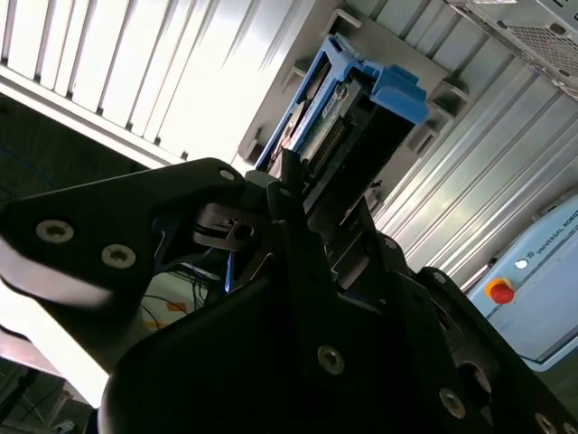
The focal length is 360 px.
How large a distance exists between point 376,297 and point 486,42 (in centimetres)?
41.0

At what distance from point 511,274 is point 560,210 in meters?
0.108

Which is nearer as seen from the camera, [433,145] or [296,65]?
[296,65]

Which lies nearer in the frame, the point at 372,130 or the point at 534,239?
the point at 372,130

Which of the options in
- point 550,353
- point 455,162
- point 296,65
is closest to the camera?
point 296,65

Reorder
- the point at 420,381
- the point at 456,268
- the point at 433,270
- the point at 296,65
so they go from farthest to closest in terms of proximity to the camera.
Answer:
the point at 456,268 → the point at 296,65 → the point at 433,270 → the point at 420,381

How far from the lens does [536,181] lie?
47.3 cm

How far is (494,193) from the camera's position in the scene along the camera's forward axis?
0.486m

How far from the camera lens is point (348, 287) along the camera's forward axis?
12.5 cm

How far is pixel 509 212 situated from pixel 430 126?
0.604 feet

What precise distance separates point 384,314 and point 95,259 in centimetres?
6.8

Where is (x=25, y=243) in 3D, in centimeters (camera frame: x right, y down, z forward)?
(-4.7, 0.5, 6.4)

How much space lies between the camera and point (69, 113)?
1.523 ft

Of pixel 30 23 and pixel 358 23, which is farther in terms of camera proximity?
pixel 30 23

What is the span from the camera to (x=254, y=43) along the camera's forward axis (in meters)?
0.406

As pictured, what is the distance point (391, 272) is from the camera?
0.339 feet

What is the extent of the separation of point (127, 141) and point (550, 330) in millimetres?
707

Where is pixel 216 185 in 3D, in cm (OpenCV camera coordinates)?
(-2.1, -0.8, 10.3)

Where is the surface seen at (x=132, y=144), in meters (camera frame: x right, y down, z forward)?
(-0.210, -0.095, 0.481)

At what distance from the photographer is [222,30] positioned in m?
0.400

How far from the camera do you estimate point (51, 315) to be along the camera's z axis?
65mm

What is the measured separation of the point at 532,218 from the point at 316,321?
53.6 centimetres

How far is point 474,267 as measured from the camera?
21.65 inches
